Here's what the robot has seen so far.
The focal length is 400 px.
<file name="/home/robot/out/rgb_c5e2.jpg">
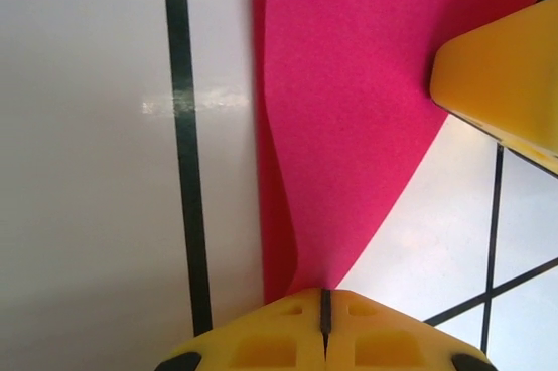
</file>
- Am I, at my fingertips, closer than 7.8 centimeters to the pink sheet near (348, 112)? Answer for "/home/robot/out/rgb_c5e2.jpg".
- yes
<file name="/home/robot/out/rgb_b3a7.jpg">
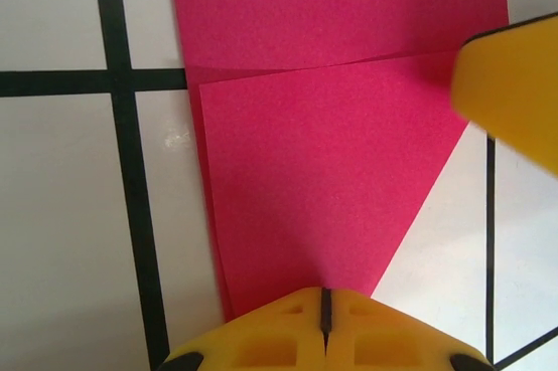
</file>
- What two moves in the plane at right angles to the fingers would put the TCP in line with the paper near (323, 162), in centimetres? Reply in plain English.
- Go 0.1 centimeters to the left and 3.2 centimeters up.
